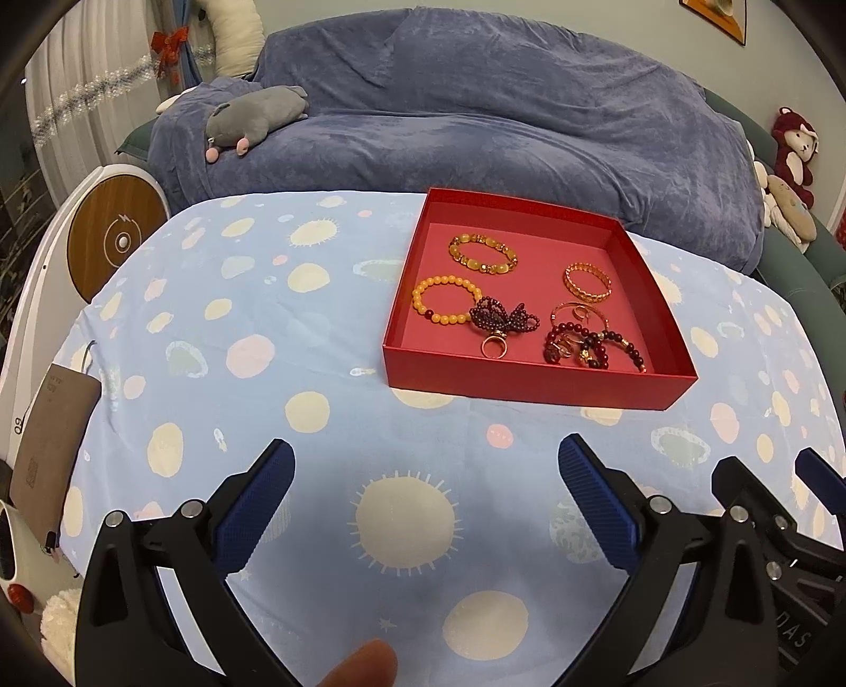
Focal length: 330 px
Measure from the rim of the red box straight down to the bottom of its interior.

4.7cm

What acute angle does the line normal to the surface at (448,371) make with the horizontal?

0°

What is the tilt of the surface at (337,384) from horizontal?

0°

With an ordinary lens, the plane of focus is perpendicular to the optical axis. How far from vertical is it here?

51°

